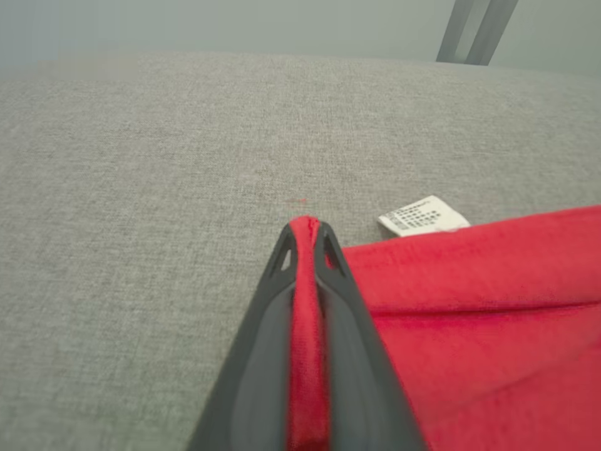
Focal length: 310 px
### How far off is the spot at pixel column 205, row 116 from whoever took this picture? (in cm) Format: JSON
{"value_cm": 18.4}

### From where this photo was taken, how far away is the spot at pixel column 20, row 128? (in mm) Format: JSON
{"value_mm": 179}

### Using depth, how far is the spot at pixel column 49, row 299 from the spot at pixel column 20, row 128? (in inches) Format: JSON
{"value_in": 5.4}

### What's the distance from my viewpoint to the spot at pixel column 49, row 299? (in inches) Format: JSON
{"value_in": 4.4}

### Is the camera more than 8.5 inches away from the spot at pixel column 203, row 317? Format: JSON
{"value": false}

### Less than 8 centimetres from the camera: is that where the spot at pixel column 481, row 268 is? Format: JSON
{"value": false}

